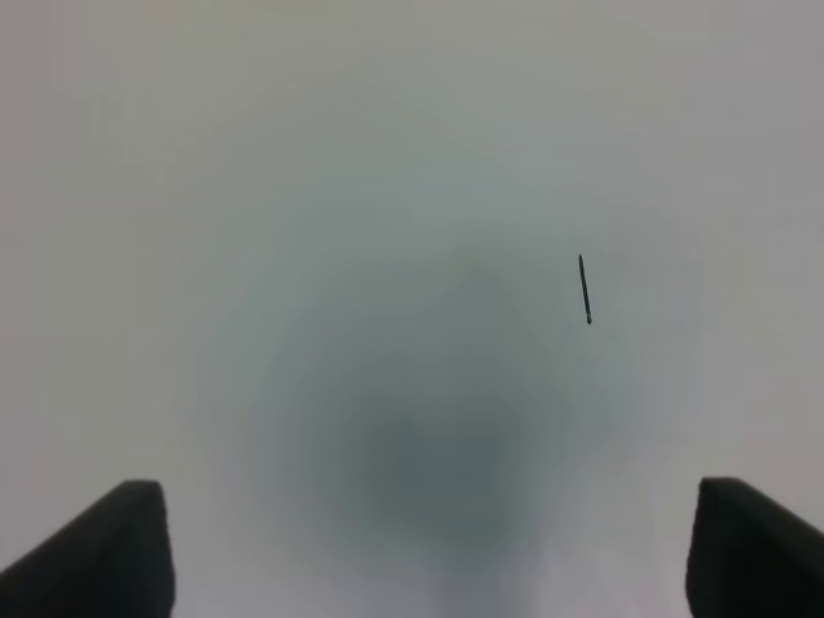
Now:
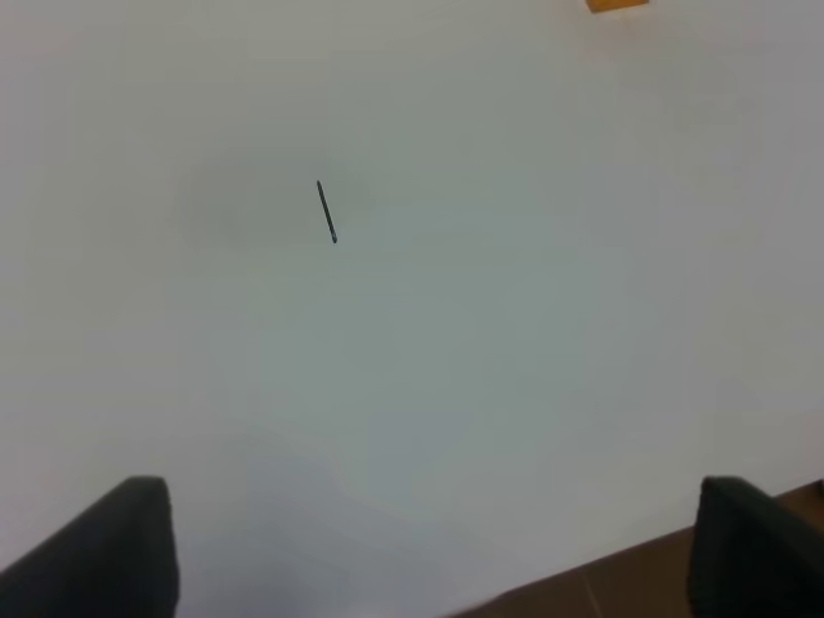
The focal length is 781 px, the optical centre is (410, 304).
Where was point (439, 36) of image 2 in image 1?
[731, 83]
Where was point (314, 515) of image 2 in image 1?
[543, 581]
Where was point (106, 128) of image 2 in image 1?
[387, 173]
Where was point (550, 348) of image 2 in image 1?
[789, 459]
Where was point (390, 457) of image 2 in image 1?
[616, 541]
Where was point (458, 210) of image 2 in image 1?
[719, 296]
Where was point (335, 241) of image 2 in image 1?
[589, 322]
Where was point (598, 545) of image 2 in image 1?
out of view
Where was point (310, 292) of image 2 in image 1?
[560, 368]
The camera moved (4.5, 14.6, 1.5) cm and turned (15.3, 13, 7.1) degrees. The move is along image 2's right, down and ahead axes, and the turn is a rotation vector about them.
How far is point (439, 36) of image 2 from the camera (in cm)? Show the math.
Match in image 1: (731, 83)
Lens distortion: small
With the camera's turn undone = (731, 83) rotated by (-15.3, -13, -7.1) degrees = (515, 280)
Disparity in y = 280 - 36 = 244 px
Pixels from centre = 280 - 304 = -24 px
Depth = (focal length * move down - pixels from centre * move ahead) / disparity = (781 * 14.6 - (-24) * 1.5) / 244 = (11402.6 - (-36)) / 244 = 11438.6 / 244 = 46.9 cm
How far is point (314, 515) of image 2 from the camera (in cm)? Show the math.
Match in image 1: (543, 581)
Lens distortion: small
With the camera's turn undone = (543, 581) rotated by (-15.3, -13, -7.1) degrees = (421, 828)
Disparity in y = 828 - 515 = 313 px
Pixels from centre = 828 - 304 = 524 px
Depth = (focal length * move down - pixels from centre * move ahead) / disparity = (781 * 14.6 - 524 * 1.5) / 313 = (11402.6 - 786) / 313 = 10616.6 / 313 = 33.9 cm
